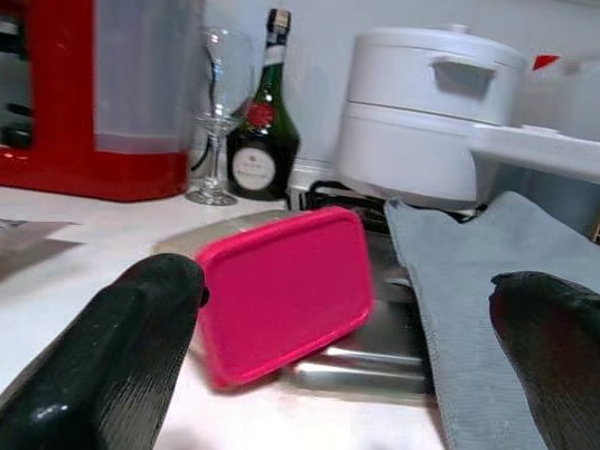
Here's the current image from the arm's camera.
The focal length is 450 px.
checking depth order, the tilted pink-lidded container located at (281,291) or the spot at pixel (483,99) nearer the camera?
The tilted pink-lidded container located at (281,291) is closest.

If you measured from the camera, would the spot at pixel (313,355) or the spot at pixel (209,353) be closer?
That would be the spot at pixel (209,353).

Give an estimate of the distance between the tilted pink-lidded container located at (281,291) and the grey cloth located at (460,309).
I get 96mm.

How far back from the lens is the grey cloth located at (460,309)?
Estimated at 230mm.

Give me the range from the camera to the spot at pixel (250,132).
Somewhere near 582mm.

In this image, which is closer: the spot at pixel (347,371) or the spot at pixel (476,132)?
The spot at pixel (347,371) is nearer.

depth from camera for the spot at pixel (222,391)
Looks like 202mm.

